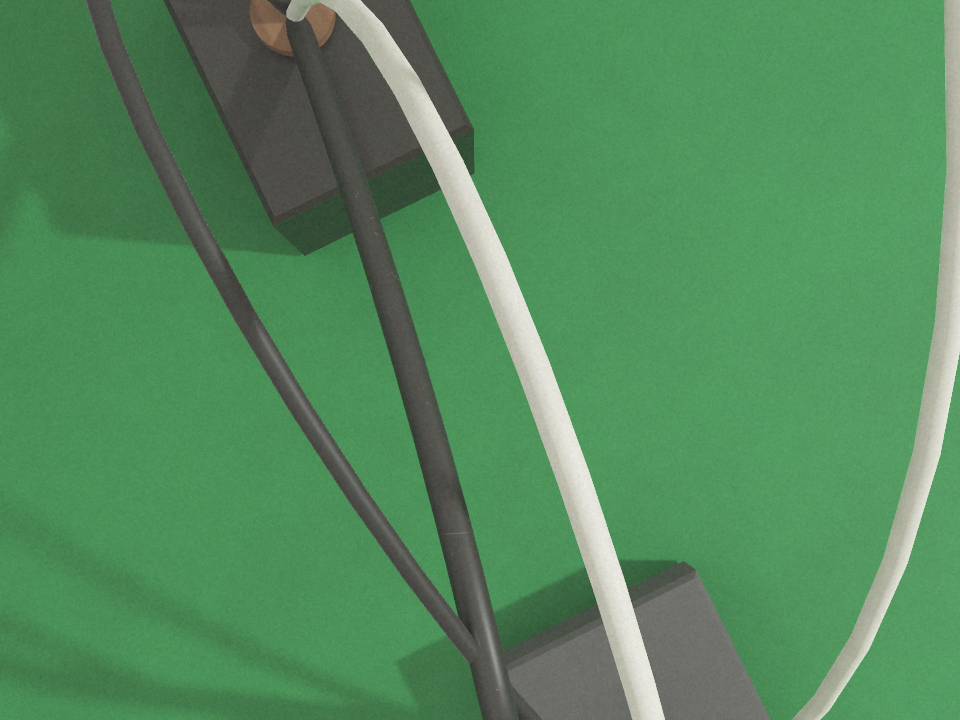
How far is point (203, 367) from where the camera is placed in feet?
1.41

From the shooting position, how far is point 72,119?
43.4 centimetres

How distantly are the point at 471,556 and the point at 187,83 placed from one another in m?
0.25

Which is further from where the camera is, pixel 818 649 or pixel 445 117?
pixel 818 649

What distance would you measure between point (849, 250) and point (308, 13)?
0.733ft

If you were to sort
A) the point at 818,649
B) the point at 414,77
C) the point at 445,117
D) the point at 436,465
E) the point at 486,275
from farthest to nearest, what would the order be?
the point at 818,649
the point at 445,117
the point at 436,465
the point at 414,77
the point at 486,275

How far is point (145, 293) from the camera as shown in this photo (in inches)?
16.97

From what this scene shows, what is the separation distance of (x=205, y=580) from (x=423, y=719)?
9.9 centimetres

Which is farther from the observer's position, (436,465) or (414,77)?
(436,465)

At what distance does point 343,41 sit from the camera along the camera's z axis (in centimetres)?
36.4

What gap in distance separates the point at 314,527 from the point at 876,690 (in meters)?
0.22

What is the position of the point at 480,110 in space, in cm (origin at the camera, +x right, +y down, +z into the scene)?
(0.0, -9.8, 43.5)

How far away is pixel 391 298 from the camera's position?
0.991 ft

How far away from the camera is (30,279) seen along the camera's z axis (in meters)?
0.43

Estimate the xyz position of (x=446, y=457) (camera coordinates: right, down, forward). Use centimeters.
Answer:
(-0.9, 2.5, 28.3)

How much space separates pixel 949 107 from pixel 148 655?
0.36m

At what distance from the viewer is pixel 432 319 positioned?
1.413 ft

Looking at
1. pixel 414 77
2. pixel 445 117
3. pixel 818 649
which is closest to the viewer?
pixel 414 77

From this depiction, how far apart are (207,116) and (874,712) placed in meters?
0.34

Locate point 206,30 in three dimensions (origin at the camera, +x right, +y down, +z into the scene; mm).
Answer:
(-90, -108, 364)

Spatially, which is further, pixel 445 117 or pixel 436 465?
pixel 445 117

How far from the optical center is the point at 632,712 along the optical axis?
20.4 centimetres

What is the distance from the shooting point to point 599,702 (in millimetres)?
395
